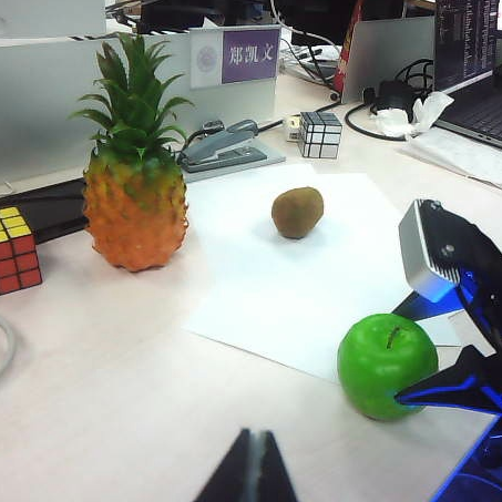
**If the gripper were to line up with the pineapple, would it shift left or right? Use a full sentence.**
In this image, the pineapple sits on the gripper's left.

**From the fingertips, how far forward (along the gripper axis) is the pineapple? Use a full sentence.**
The fingertips would come level with the pineapple after a forward move of 36 cm.

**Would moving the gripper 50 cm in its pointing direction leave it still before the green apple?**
Nope.

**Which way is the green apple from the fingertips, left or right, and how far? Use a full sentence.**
For the fingers to line up with the green apple, the hand should shift 7 cm to the right.

